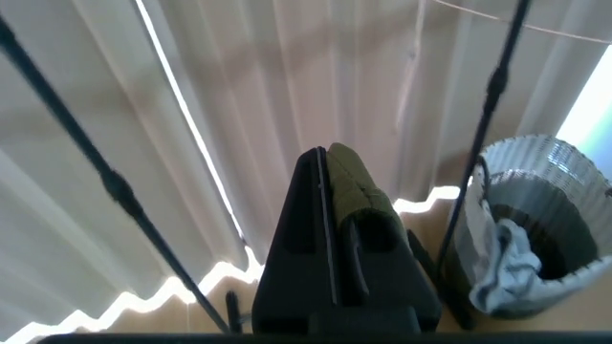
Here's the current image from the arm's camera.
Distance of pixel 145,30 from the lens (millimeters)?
Close to 622 mm.
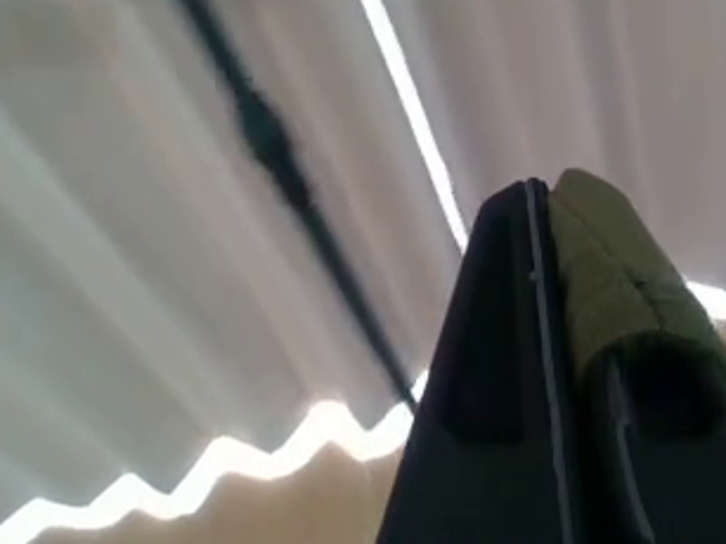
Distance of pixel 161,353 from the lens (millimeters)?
Close to 1170 mm.
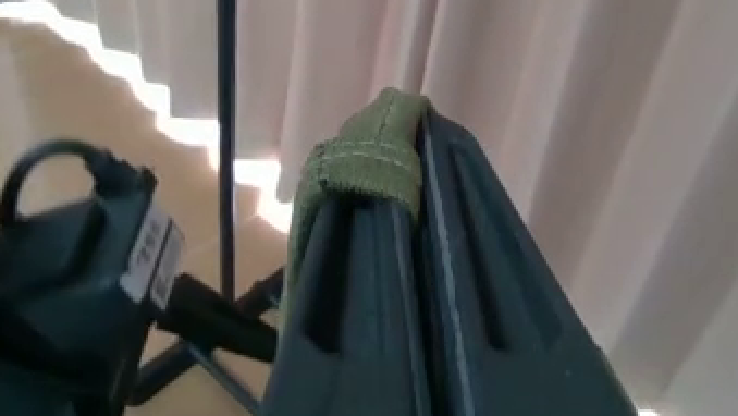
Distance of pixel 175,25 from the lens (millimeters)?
Close to 1258 mm.
